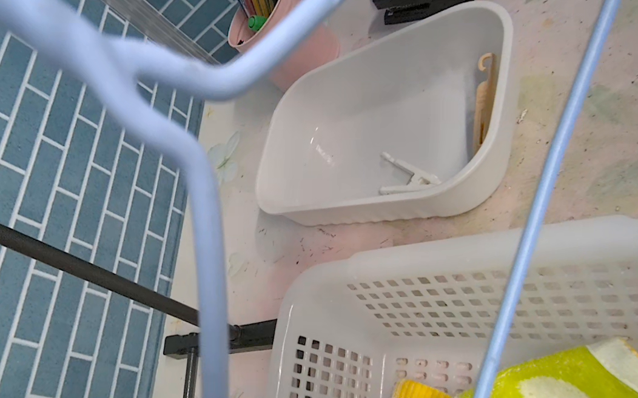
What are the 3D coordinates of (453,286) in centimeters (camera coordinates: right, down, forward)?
(7.6, 5.1, 26.5)

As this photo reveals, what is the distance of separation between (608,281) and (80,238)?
57.2 cm

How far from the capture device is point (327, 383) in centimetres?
29.8

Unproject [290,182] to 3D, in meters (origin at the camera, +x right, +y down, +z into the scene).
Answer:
(-0.038, -0.015, 0.496)

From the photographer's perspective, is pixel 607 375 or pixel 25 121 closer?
pixel 607 375

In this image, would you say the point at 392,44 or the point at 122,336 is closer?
the point at 392,44

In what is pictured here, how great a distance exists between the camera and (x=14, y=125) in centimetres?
50.6

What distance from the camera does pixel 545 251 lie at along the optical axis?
237 millimetres

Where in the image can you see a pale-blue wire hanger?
(205,246)

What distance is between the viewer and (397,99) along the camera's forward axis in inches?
18.83

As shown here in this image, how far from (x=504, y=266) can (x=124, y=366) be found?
0.520 m

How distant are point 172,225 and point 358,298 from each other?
0.475 metres

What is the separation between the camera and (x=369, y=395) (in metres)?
0.320

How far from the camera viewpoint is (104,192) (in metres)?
0.591

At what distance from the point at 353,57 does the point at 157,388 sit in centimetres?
46.9

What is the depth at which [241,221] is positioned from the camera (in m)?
0.571

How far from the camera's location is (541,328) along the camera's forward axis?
28.2 cm

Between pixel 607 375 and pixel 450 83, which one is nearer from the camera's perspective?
pixel 607 375
